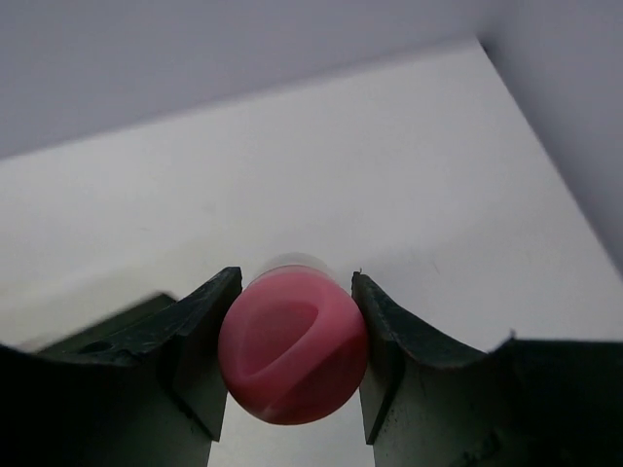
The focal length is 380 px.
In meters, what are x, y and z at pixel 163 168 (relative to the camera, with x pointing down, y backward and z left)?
(-0.088, -0.492, 0.192)

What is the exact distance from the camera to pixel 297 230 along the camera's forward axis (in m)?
0.495

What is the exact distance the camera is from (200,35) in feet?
1.416

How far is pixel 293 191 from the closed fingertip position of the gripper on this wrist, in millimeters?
369

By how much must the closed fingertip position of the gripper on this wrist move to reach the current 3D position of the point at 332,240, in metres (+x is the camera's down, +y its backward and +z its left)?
(-0.012, -0.348, -0.033)

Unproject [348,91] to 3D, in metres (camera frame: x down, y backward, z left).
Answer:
(-0.216, -0.568, -0.054)

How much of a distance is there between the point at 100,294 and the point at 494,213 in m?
0.528

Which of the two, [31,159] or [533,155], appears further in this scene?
[533,155]

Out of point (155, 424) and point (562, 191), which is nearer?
point (155, 424)

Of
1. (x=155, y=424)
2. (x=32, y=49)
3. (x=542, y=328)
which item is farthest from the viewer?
(x=542, y=328)

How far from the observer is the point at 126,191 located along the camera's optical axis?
1.563ft

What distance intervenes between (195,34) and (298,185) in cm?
21.3

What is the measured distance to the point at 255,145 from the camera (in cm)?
52.0

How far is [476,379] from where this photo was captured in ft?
0.146

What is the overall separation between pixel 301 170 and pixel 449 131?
239 millimetres

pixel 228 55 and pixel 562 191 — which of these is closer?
pixel 228 55

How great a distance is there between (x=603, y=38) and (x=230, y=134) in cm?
51.7

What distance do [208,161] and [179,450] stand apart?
45.7 cm

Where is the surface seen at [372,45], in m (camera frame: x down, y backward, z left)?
(-0.293, -0.581, -0.093)

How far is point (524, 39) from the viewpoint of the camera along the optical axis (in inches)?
23.89

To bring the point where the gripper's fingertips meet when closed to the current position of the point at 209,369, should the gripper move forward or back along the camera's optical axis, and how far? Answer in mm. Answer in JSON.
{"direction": "back", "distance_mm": 45}

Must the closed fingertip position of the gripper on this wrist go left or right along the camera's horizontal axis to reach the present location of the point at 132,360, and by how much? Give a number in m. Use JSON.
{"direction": "left", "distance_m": 0.023}

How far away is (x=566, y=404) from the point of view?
0.031m

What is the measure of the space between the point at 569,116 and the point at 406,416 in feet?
2.238

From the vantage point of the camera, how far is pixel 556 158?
2.033 ft

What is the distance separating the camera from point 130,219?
18.40 inches

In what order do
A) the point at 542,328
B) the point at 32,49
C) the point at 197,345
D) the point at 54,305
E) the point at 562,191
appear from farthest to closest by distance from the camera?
the point at 562,191
the point at 542,328
the point at 54,305
the point at 32,49
the point at 197,345
